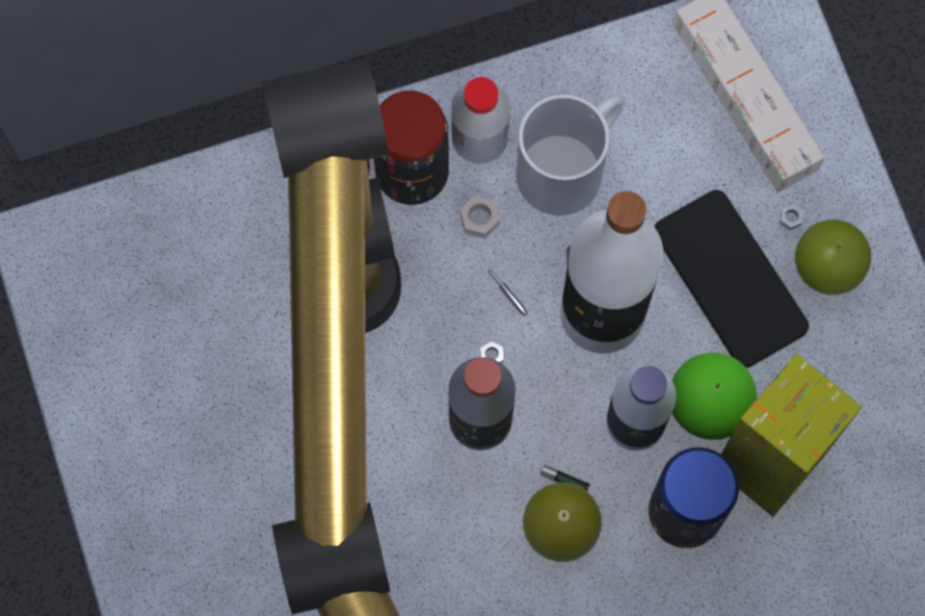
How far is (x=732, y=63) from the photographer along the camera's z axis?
2064 millimetres

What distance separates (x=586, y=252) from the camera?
1835mm

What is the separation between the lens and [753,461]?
1885 millimetres

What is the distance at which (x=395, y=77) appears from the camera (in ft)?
9.282

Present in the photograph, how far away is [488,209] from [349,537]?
481mm

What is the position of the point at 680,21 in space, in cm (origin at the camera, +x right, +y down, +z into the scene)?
(20.0, -26.2, 208.4)

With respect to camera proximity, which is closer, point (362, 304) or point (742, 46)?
point (362, 304)

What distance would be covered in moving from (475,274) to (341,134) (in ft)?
1.672

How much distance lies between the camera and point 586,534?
1931mm

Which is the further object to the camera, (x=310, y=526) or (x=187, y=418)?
(x=187, y=418)

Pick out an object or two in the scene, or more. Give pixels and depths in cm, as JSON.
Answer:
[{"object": "bottle", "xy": [481, 403], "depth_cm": 187.7}]

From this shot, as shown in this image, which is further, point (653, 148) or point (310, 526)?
point (653, 148)

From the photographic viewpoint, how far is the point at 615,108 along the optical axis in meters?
2.035

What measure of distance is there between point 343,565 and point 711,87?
0.668 metres

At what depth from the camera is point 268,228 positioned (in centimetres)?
206.0

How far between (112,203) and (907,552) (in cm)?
77.4

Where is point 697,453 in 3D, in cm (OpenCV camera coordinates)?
(19.4, 12.1, 188.1)

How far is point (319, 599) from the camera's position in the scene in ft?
5.462
